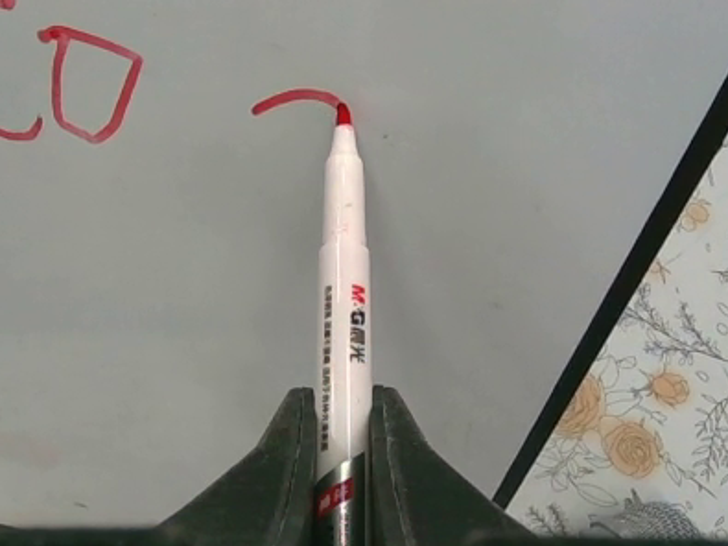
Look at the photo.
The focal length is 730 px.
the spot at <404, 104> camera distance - 16 centimeters
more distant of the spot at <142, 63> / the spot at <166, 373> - the spot at <166, 373>
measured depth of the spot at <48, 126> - 18 centimeters
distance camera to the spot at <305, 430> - 11 centimeters
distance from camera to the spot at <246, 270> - 20 centimeters
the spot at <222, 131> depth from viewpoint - 17 centimeters
